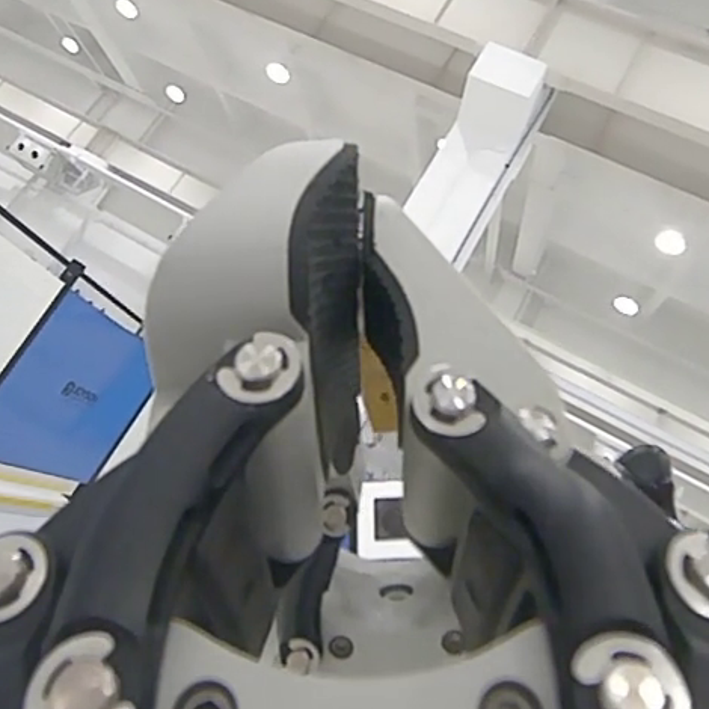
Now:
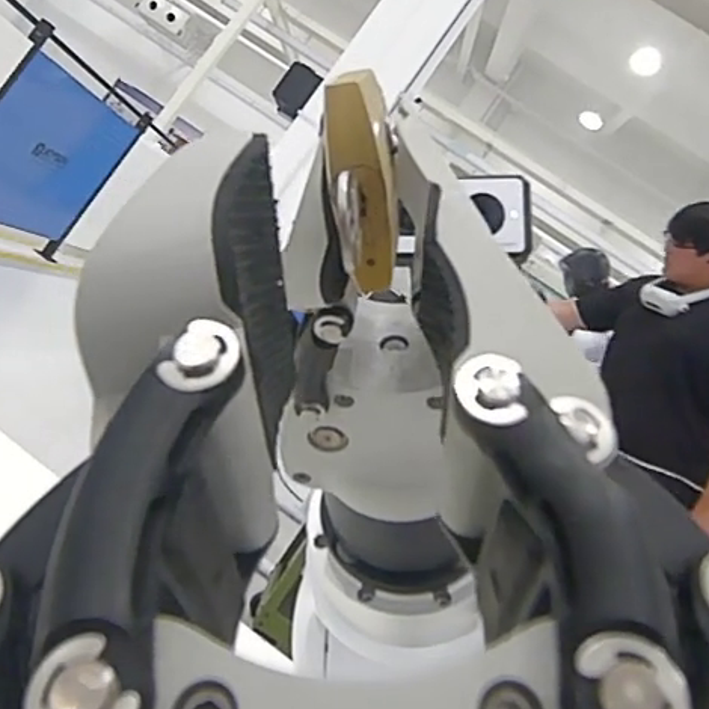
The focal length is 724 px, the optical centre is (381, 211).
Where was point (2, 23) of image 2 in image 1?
[34, 267]
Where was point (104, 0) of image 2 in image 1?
[140, 235]
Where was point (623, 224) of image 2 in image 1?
[680, 411]
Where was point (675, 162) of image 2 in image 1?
out of view
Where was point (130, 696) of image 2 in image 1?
on the gripper
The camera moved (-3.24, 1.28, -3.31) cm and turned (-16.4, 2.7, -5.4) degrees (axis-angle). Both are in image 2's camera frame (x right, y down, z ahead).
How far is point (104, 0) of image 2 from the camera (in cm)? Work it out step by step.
Same point in image 1: (140, 235)
Lens distortion: small
With the camera's turn undone = (140, 235) rotated by (16.4, -2.7, 5.4) degrees = (100, -4)
Disparity in x = 100 - 104 = -4 px, too small to triangulate
Depth by eye ~ 673.4 cm
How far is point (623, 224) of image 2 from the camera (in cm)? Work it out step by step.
Same point in image 1: (680, 411)
Lens distortion: small
With the camera's turn undone = (680, 411) rotated by (16.4, -2.7, 5.4) degrees = (620, 221)
Disparity in x = 620 - 623 = -3 px, too small to triangulate
Depth by eye ~ 707.7 cm
